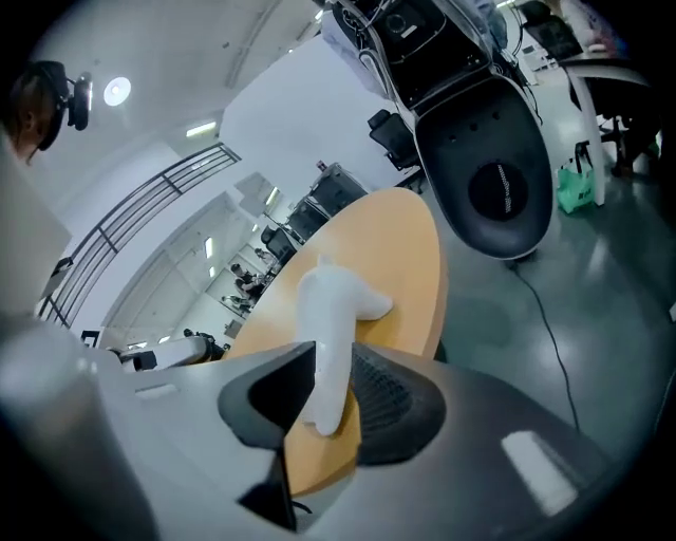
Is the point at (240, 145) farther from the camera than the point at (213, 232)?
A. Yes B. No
B. No
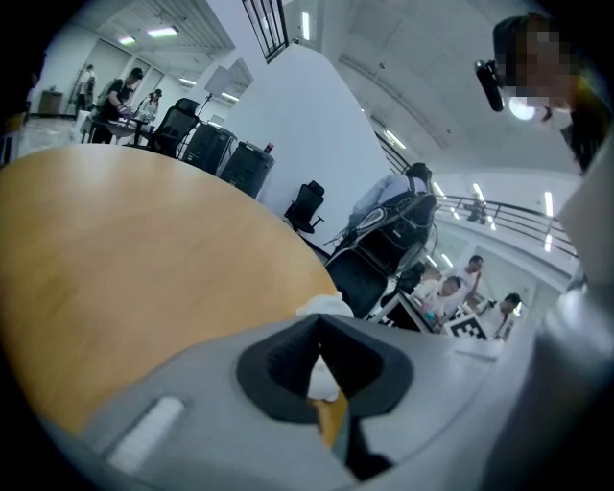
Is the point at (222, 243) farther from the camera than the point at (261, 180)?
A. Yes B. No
B. No
